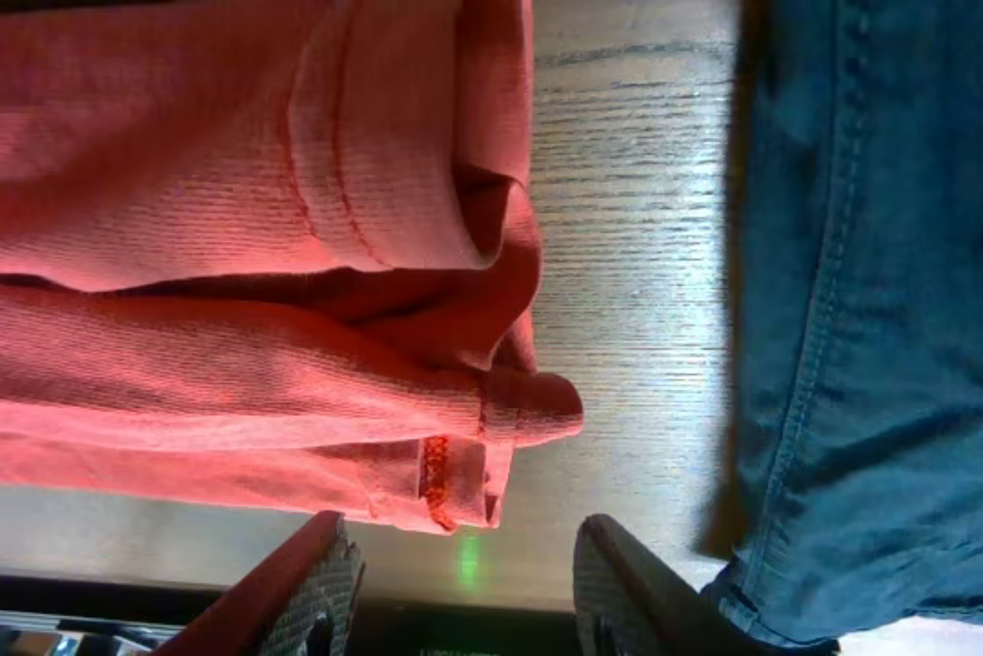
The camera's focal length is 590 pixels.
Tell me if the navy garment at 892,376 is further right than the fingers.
Yes

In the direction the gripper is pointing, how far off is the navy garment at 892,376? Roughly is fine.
Approximately 1cm

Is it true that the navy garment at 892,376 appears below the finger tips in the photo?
No

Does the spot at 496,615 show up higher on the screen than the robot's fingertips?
No

